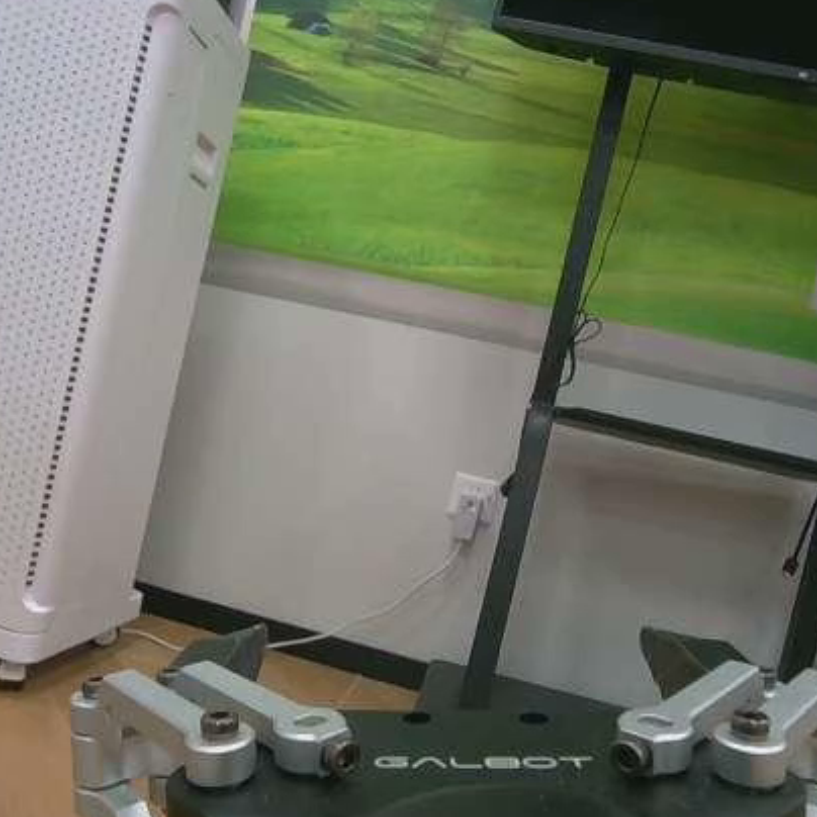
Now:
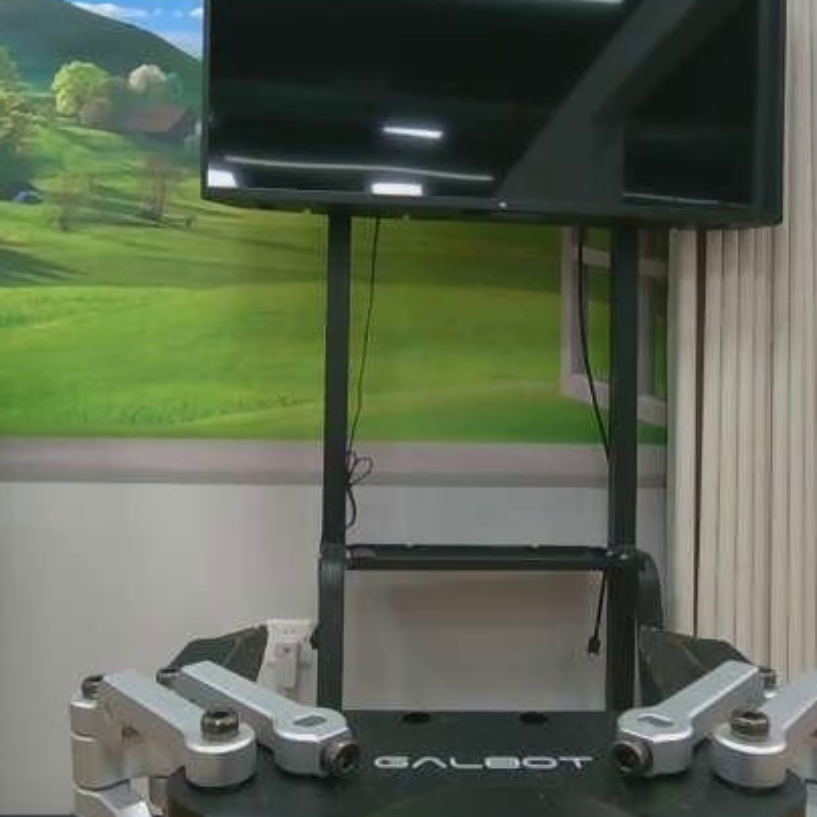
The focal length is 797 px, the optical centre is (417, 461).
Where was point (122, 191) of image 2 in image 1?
[407, 33]
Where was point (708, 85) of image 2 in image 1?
out of view
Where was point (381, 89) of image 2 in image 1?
out of view
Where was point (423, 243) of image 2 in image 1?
[696, 125]
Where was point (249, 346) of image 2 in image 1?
[497, 203]
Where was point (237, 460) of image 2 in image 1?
[461, 312]
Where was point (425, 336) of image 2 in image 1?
[677, 222]
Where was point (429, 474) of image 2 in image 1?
[650, 363]
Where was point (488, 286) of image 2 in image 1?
[756, 180]
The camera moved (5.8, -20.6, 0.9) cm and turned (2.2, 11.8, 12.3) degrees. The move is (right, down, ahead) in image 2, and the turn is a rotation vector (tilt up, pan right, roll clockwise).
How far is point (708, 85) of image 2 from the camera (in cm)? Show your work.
In image 1: out of view, so can't triangulate
Depth ≈ 131.0 cm
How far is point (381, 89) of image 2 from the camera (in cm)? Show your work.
In image 1: out of view, so can't triangulate
Depth ≈ 126.4 cm
